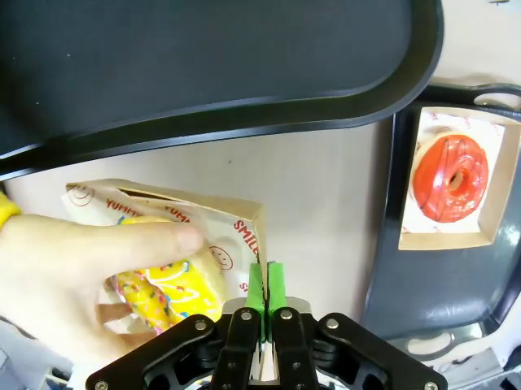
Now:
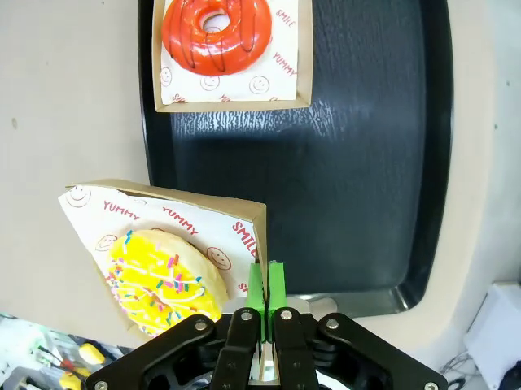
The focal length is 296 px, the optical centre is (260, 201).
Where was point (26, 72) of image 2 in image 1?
[189, 165]
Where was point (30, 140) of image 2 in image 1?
hidden
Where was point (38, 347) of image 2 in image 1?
hidden
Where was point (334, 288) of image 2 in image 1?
[450, 327]
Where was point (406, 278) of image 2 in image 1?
[490, 314]
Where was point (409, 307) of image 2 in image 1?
[489, 332]
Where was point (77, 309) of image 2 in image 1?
hidden
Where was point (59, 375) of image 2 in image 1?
out of view
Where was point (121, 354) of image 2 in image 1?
hidden
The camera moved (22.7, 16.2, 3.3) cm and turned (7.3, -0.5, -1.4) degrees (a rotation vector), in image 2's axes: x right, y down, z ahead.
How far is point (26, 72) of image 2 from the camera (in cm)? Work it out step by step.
In image 1: (189, 165)
Lens distortion: too large to triangulate
Depth ≈ 26.1 cm
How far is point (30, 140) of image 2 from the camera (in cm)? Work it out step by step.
In image 1: hidden, so can't triangulate
Depth ≈ 29.0 cm
